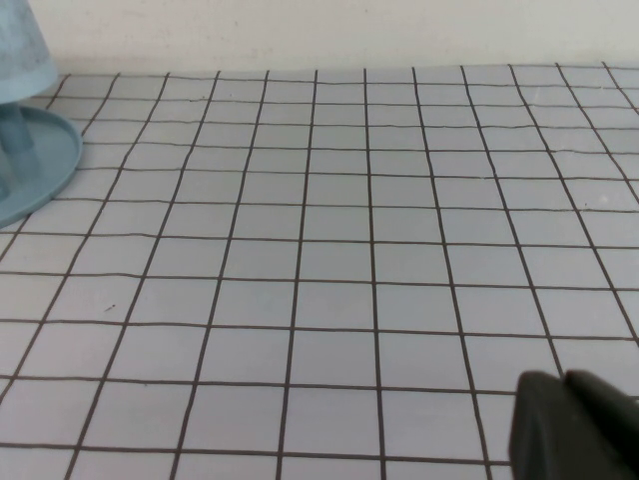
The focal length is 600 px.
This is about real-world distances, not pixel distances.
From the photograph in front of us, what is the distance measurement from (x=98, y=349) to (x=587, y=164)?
0.33 meters

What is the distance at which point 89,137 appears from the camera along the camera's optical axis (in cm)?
42.6

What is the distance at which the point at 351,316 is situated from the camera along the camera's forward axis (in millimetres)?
307

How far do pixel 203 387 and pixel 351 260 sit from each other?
11.1cm

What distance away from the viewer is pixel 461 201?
380 millimetres

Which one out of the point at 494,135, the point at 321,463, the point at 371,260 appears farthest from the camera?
the point at 494,135

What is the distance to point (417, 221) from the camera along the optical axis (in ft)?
1.20

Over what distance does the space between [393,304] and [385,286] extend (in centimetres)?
1.4

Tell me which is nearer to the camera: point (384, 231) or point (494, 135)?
point (384, 231)

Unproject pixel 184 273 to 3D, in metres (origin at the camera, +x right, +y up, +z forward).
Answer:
(-0.069, -0.014, 0.328)

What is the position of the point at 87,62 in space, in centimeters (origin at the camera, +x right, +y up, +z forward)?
(-18.1, 15.0, 49.4)

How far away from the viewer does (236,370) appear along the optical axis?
28.0 centimetres

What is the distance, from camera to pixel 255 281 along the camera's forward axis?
1.063 feet

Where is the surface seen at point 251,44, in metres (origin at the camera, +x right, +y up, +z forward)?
(-0.049, 0.165, 0.493)

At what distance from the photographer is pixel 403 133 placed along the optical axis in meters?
0.44

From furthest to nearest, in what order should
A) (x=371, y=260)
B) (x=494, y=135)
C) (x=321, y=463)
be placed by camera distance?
(x=494, y=135)
(x=371, y=260)
(x=321, y=463)

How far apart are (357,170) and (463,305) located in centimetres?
13.0

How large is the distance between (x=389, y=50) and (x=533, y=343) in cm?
30.1

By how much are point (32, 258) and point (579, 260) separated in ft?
0.99

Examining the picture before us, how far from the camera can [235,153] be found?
416mm

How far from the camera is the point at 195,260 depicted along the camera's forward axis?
33.5cm

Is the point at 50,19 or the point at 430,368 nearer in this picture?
the point at 430,368

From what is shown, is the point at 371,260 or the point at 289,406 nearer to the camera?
the point at 289,406
